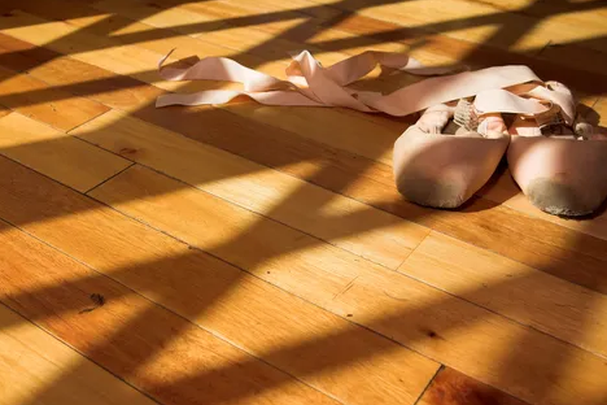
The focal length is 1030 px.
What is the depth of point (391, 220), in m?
0.764
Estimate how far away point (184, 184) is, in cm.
80.0
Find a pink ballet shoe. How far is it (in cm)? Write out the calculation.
Location: (563, 161)
Edge pixels: (525, 118), (599, 205)
Span in pixels = √((599 - 525)² + (205 - 118)²) = 114 px
Physical span ≈ 8.3 cm
Distance = focal length · physical span / span in pixels = 1030 · 8.3 / 114 = 75.0 cm
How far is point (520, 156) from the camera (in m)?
0.766
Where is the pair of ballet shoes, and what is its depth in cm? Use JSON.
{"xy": [481, 155], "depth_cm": 75.5}
